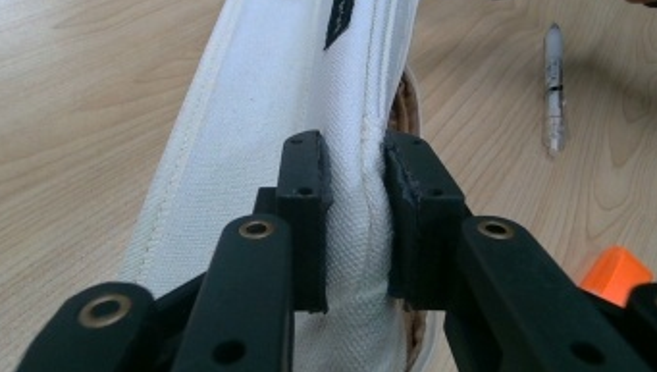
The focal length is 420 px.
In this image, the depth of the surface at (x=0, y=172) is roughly 171 mm.
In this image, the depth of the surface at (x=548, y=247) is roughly 222 mm.
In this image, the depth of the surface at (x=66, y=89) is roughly 198 mm.
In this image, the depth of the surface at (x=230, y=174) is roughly 183 mm.
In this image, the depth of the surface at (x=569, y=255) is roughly 223 mm.
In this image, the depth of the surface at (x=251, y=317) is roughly 57 mm.
